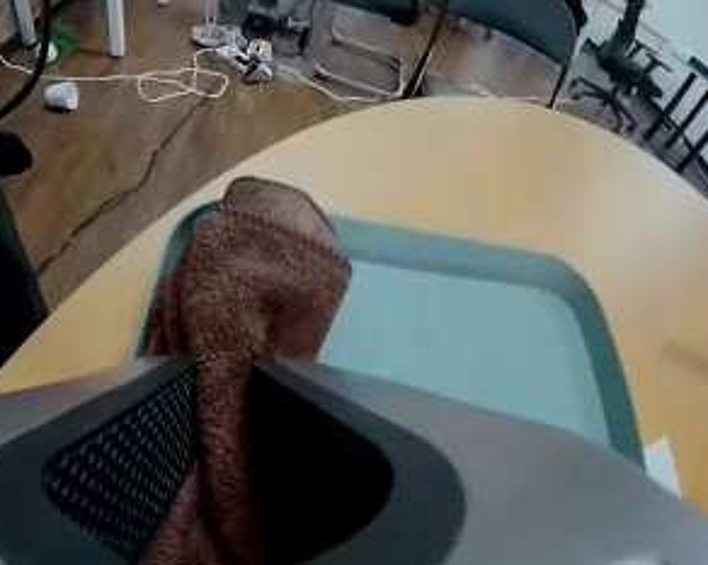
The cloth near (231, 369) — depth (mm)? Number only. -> 108
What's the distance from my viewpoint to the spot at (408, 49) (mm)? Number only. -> 2138
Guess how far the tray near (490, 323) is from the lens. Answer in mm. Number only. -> 201
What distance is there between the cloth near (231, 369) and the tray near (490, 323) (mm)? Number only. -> 141
